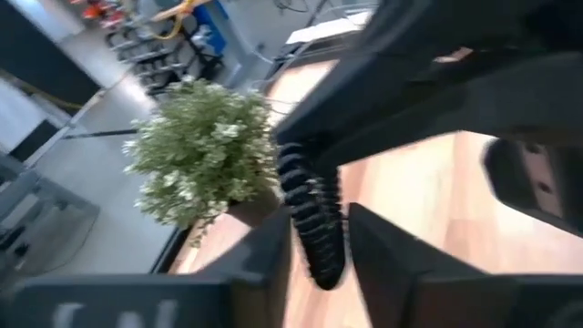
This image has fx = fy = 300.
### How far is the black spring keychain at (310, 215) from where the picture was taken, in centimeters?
8.2 cm

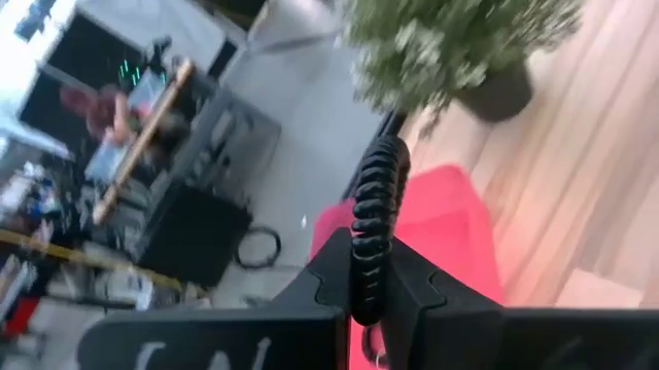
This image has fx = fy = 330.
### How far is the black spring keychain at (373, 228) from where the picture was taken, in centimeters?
8.3 cm

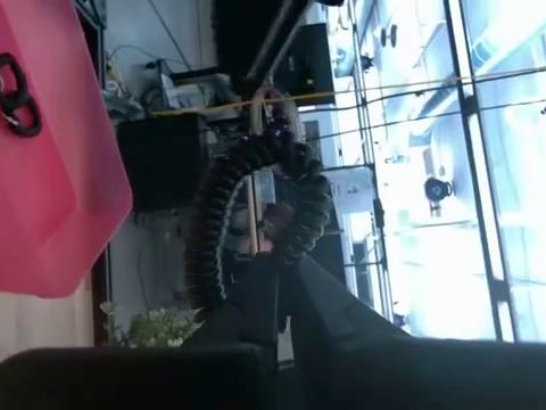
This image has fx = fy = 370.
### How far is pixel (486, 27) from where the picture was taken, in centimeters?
323.2 cm

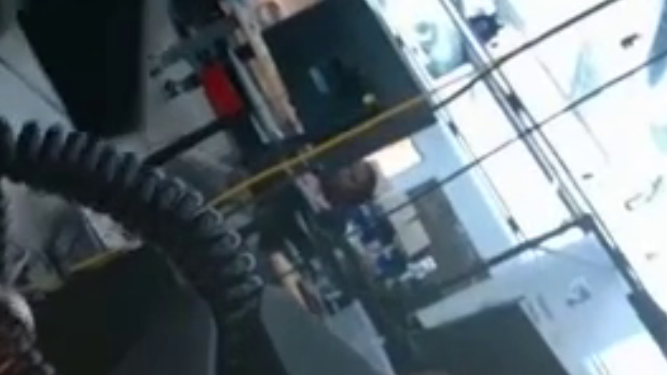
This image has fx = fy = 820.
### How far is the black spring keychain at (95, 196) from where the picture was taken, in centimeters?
10.5 cm

